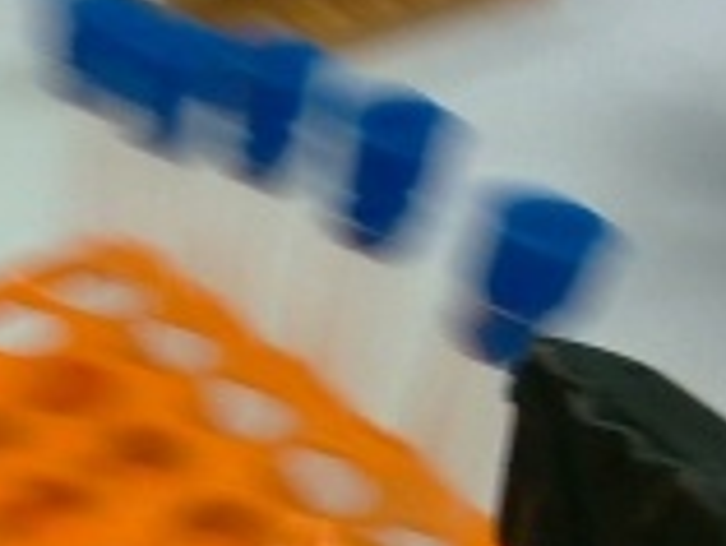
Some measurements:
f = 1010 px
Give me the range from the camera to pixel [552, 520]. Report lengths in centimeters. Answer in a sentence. The range from the camera to pixel [552, 520] is 9.3 centimeters.
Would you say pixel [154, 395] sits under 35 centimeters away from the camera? Yep
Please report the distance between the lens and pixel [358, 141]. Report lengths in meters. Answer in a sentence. The distance from the camera to pixel [358, 141] is 0.140 meters.
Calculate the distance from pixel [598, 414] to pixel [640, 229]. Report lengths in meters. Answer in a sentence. The actual distance between pixel [598, 414] and pixel [640, 229] is close to 0.290 meters.
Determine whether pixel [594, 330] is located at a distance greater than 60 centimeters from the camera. Nope
